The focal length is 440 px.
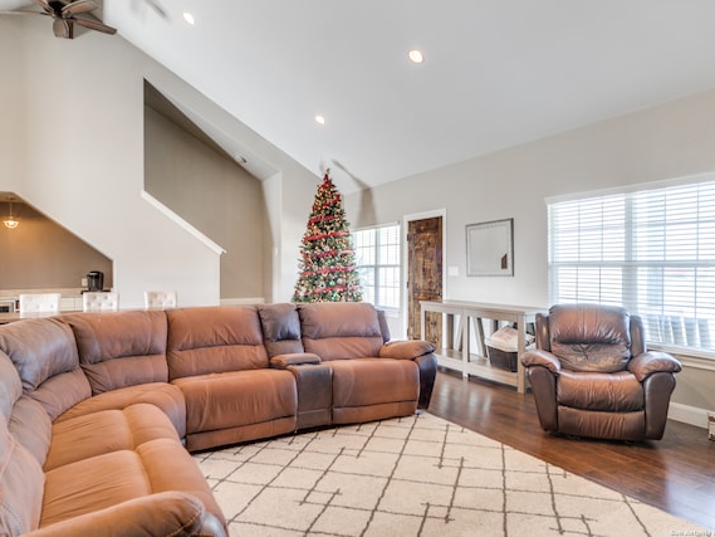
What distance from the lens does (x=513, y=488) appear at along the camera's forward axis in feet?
8.15

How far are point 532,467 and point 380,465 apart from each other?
3.15 feet

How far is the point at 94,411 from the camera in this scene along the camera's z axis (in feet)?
8.53

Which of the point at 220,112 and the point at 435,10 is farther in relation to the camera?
the point at 220,112

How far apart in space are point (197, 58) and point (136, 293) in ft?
11.6

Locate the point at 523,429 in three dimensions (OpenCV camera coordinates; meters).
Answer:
(1.32, 1.27, 3.46)

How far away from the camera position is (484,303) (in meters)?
5.47

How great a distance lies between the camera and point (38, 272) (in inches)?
295

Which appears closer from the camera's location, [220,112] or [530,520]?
[530,520]

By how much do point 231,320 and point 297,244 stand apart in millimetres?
4572

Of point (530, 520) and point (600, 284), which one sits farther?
point (600, 284)

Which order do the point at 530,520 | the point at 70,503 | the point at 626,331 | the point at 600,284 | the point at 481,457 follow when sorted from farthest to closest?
the point at 600,284
the point at 626,331
the point at 481,457
the point at 530,520
the point at 70,503

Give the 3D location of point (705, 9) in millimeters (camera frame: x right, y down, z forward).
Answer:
(2374, -1765, 2925)

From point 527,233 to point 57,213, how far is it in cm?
652

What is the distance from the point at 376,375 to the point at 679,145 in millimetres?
3232

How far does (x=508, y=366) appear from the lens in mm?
4783

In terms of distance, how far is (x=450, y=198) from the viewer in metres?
6.08

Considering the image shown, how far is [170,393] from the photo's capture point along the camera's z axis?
296cm

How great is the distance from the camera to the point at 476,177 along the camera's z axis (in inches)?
223

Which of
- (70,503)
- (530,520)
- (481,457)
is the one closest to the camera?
(70,503)

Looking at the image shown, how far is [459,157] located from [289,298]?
161 inches

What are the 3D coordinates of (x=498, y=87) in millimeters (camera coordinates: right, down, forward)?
(1392, -1787, 4316)

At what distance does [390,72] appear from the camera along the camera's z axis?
4.75 metres
